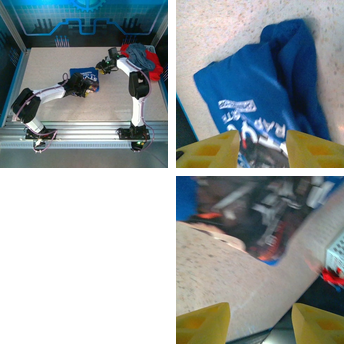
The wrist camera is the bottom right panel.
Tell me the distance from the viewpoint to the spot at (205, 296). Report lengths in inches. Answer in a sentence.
The range from the camera to the spot at (205, 296) is 7.1 inches.
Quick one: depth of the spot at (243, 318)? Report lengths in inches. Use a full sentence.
The distance from the camera to the spot at (243, 318) comes out to 12.5 inches.
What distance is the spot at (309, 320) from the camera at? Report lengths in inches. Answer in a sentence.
Relative to the camera, the spot at (309, 320) sits at a depth of 2.6 inches.
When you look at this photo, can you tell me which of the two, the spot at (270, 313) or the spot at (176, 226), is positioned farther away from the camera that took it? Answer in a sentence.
Between the spot at (176, 226) and the spot at (270, 313), the one that lies farther from the camera is the spot at (270, 313).
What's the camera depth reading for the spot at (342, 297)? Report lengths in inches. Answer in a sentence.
Seen from the camera, the spot at (342, 297) lies at a depth of 22.6 inches.
